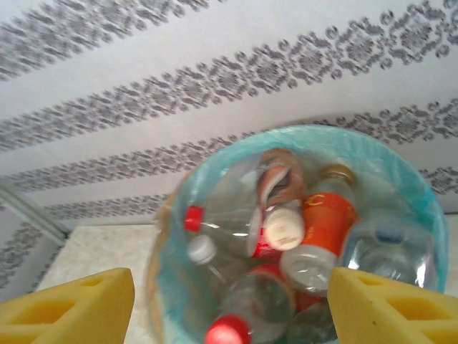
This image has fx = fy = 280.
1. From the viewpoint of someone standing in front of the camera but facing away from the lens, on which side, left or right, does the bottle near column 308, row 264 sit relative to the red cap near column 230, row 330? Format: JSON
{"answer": "right"}
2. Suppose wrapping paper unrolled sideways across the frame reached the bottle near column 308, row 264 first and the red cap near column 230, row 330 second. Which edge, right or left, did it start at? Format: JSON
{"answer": "right"}
